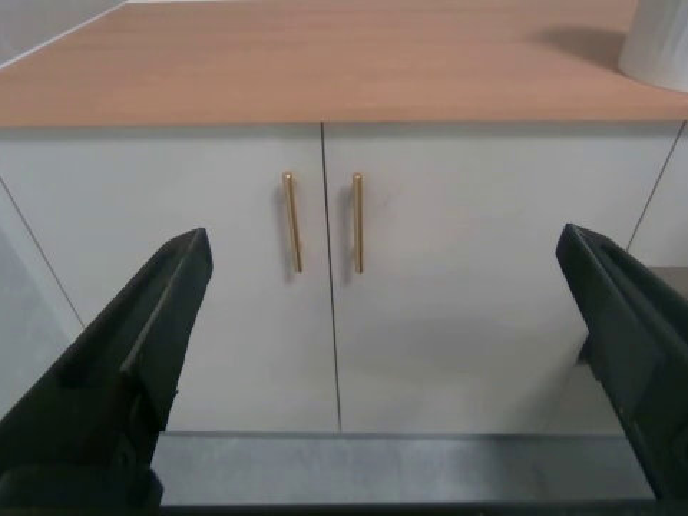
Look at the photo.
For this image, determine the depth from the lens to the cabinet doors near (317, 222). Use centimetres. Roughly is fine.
63 centimetres
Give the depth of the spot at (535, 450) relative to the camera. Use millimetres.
1050 millimetres
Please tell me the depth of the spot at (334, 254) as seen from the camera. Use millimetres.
663 millimetres
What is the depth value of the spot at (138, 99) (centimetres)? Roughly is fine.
54 centimetres
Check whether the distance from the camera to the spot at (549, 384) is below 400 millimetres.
nope
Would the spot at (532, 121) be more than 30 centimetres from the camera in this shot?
yep
